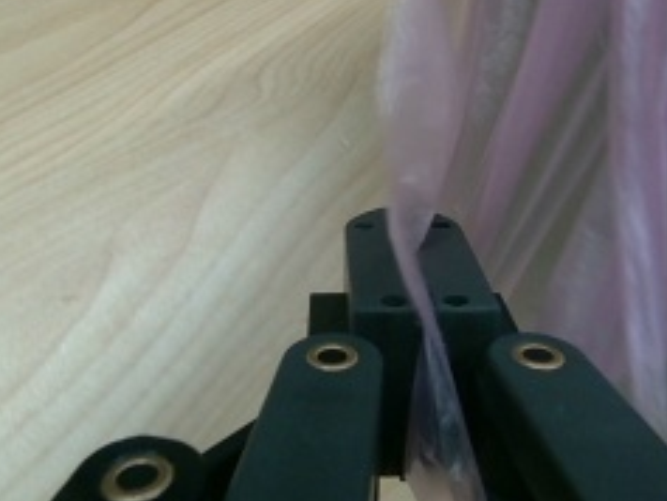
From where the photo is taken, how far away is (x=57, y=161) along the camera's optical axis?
222mm

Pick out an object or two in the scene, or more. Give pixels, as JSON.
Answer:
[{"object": "pink bag", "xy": [654, 128]}]

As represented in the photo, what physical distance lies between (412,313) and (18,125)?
0.200 metres

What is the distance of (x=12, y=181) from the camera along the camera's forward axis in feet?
0.702

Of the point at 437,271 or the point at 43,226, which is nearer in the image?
the point at 437,271

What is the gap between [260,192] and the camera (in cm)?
23.1

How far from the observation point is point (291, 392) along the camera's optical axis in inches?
2.75

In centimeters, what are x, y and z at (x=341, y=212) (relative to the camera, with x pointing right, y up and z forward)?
(0.3, 1.4, 23.3)

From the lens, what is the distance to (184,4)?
28.9 centimetres

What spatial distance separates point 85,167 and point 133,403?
0.093 meters

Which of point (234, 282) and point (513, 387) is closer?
point (513, 387)

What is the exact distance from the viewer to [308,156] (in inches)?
9.70

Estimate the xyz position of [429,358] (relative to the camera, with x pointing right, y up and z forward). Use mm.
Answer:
(13, -15, 83)

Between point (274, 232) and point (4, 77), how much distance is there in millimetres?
125

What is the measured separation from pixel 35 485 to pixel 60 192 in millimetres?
99

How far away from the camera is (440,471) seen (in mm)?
83

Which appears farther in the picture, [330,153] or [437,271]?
[330,153]

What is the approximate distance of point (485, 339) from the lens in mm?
84
